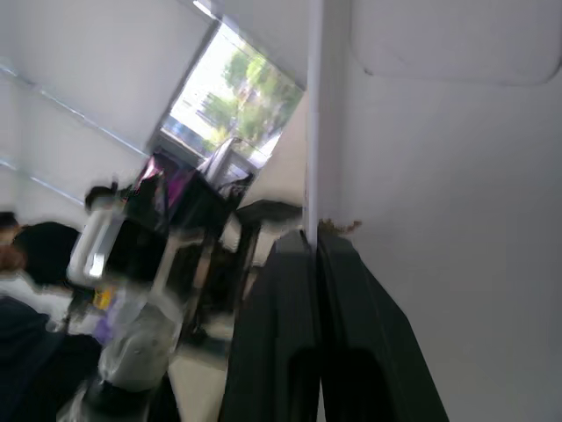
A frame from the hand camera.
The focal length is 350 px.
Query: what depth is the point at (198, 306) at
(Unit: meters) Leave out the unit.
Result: 0.213
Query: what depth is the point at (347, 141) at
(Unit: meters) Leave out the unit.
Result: 0.126
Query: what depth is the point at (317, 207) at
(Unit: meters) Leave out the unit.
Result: 0.082
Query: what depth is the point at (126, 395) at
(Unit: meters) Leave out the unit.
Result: 0.282
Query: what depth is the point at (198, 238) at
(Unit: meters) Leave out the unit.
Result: 0.220
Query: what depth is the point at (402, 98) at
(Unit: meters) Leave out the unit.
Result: 0.129
